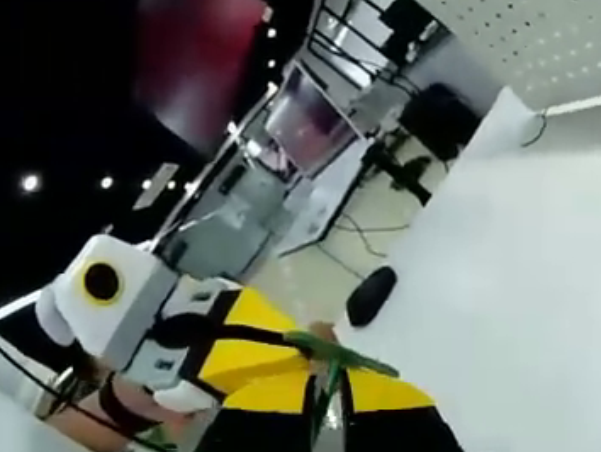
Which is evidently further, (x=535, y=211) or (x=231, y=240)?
(x=231, y=240)

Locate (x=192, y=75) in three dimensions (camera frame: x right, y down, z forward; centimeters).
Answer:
(-26.3, -35.3, 77.6)

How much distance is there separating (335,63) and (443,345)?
21.917ft

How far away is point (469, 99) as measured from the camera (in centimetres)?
213.7

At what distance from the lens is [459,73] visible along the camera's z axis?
1.992m

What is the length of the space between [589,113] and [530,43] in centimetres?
10.8

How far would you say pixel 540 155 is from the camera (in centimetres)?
35.6

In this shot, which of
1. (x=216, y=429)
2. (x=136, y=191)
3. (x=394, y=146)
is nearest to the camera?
(x=216, y=429)

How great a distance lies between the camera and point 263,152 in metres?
5.430

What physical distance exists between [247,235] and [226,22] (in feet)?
17.626

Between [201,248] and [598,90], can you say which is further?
[201,248]

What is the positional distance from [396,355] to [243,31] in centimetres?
59.9

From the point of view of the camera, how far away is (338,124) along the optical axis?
0.763 m

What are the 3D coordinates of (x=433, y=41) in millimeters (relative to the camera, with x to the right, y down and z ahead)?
(895, -1254, 2091)

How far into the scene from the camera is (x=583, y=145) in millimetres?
287

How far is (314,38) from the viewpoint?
599.1cm

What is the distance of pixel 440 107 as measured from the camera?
2.297m

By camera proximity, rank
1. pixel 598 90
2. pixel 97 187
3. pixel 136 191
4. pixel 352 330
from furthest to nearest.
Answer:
pixel 136 191
pixel 97 187
pixel 352 330
pixel 598 90

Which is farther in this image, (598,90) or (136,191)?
(136,191)

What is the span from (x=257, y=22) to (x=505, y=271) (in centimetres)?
56.4

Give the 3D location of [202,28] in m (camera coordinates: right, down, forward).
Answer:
(-0.208, -0.400, 0.636)

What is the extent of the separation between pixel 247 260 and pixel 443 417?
584.1cm

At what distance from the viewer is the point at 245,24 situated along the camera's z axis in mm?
583
